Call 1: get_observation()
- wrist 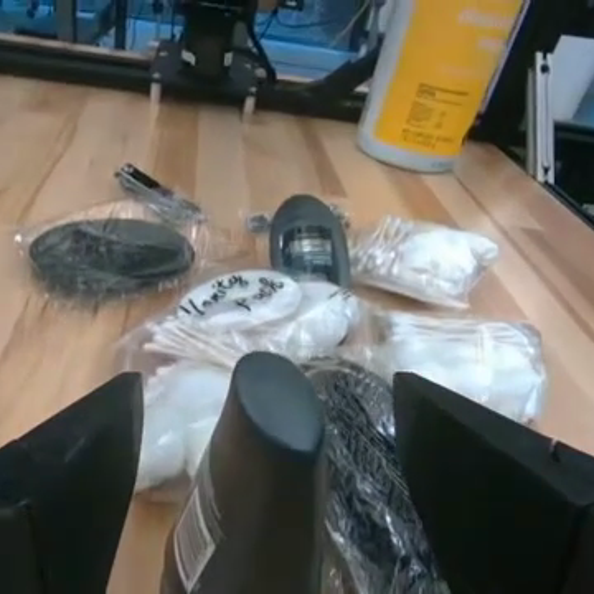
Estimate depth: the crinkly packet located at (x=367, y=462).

Looks like 189 millimetres.

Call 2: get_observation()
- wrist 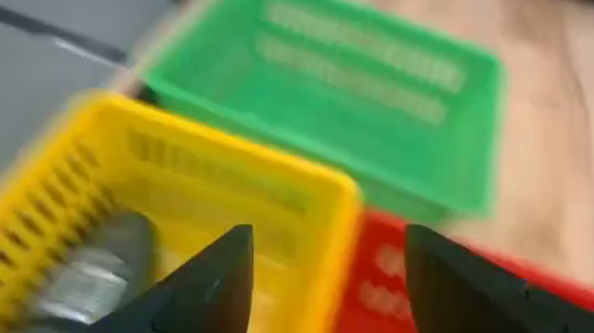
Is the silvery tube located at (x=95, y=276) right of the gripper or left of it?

Should be left.

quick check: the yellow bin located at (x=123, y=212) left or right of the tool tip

The answer is left.

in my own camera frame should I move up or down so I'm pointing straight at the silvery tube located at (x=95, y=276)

Down, toward the silvery tube located at (x=95, y=276).

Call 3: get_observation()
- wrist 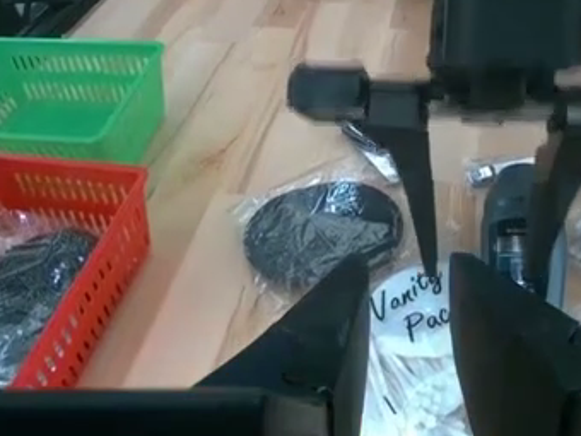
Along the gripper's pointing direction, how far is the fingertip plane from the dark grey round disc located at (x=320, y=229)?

About 212 millimetres along the axis.

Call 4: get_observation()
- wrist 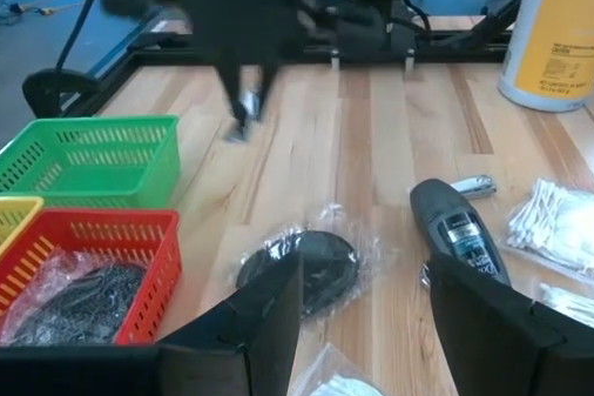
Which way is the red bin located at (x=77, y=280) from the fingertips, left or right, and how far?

It's 202 millimetres left.

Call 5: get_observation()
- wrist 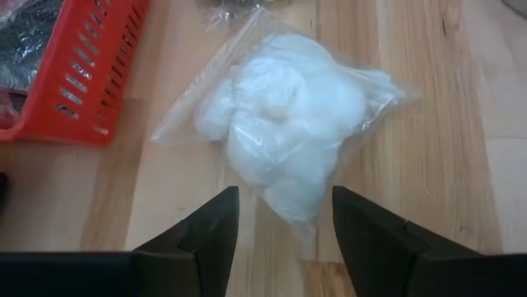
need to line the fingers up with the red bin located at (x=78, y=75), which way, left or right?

Going by the photo, left.

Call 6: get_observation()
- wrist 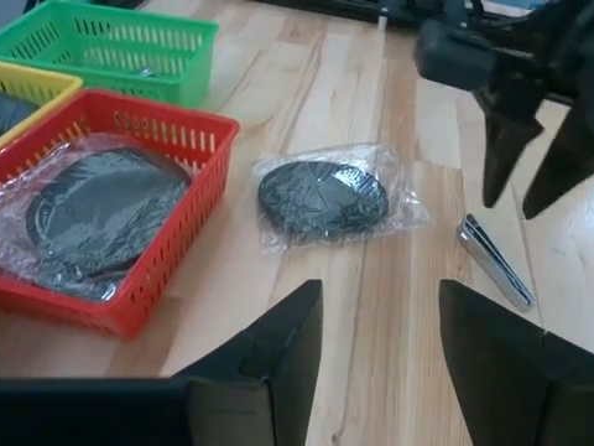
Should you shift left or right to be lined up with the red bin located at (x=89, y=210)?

Left, I think.

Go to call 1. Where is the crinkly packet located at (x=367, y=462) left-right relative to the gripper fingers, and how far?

39 millimetres right or so.

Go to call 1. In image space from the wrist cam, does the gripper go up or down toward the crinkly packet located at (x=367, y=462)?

Looks like down.

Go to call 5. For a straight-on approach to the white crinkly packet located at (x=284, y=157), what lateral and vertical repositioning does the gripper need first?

Shift it 2 millimetres left and 15 millimetres up.

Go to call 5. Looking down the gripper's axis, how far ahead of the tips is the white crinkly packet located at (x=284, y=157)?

6 millimetres along the approach axis.

